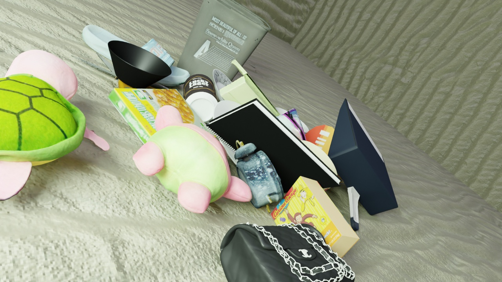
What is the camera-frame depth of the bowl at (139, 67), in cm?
68.9
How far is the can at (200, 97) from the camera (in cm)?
78.1
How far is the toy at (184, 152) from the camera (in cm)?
53.9
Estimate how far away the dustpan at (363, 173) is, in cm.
82.6
